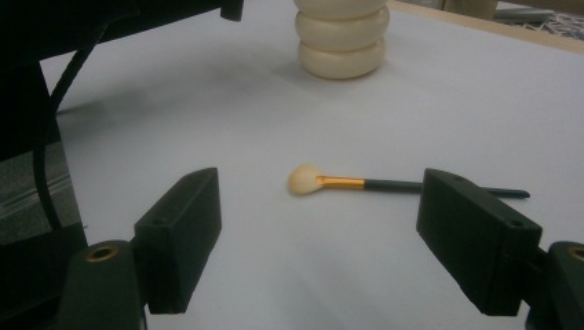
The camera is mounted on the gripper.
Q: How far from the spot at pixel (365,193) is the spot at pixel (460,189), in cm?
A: 13.9 centimetres
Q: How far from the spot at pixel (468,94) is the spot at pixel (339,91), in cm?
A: 12.9 centimetres
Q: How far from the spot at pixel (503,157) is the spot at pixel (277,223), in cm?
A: 18.4 centimetres
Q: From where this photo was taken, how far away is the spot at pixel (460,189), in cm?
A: 8.3 centimetres
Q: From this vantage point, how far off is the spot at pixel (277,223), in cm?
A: 21.0 centimetres
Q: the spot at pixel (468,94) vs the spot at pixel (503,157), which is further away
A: the spot at pixel (468,94)
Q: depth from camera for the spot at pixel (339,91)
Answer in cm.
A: 32.5 centimetres
